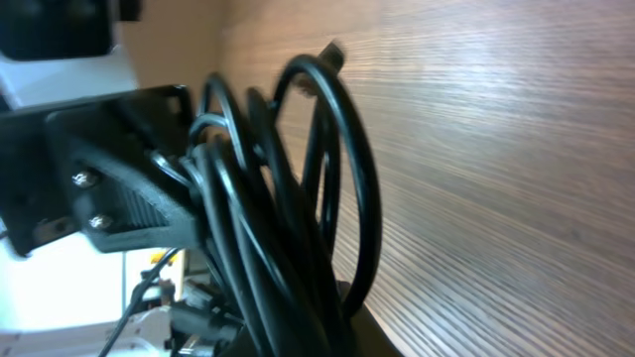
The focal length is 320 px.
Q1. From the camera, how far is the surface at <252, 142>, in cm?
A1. Around 8.2 cm.

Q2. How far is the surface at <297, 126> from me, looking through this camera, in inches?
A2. Around 18.4 in.

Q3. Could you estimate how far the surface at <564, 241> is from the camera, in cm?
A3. Around 18.1 cm.

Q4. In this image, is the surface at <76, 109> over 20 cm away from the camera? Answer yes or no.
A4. No.

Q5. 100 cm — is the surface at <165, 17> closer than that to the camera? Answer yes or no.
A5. Yes.

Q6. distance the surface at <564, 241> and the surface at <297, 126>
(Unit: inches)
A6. Around 13.7 in.

